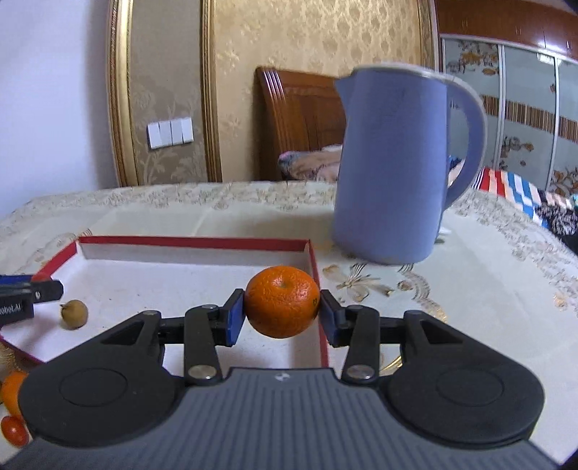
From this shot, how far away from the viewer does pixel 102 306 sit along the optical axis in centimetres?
23.5

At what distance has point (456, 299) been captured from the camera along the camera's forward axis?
0.24 m

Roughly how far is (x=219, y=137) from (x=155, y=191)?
1.967 feet

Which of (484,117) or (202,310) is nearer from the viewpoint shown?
(202,310)

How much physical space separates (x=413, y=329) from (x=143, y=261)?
317 mm

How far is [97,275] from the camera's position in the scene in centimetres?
28.0

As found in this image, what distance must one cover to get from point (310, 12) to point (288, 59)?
0.37 metres

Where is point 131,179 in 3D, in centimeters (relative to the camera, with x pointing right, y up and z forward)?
(-53.5, 17.6, 84.6)

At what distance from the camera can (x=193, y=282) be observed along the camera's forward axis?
276 millimetres

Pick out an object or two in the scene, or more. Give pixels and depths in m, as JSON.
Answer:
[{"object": "mandarin", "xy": [282, 301], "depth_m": 0.123}, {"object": "small brown fruit", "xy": [74, 314], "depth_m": 0.196}]

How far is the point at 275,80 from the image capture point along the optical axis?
3.556 feet

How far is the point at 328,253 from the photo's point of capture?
33.3 cm

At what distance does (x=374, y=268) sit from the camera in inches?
11.89

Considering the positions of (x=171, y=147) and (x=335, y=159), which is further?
(x=335, y=159)

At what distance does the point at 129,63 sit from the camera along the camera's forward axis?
2.271 ft

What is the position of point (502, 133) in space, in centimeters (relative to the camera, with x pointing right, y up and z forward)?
(262.5, 113.3, 223.3)

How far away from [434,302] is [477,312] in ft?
0.17

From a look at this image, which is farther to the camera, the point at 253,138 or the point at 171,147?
the point at 253,138
